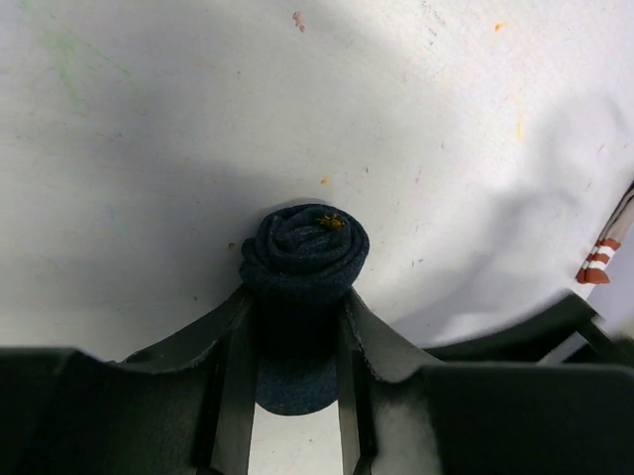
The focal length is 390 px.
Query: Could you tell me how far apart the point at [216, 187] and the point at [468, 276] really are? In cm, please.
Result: They're about 20.6 cm apart.
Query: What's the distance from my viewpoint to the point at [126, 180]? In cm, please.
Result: The camera is 10.7 cm from the point at [126, 180].
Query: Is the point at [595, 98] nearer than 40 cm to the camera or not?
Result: yes
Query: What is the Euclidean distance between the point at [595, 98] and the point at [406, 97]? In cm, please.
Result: My estimate is 19.8 cm.
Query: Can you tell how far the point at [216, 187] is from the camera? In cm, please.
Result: 12.5 cm.
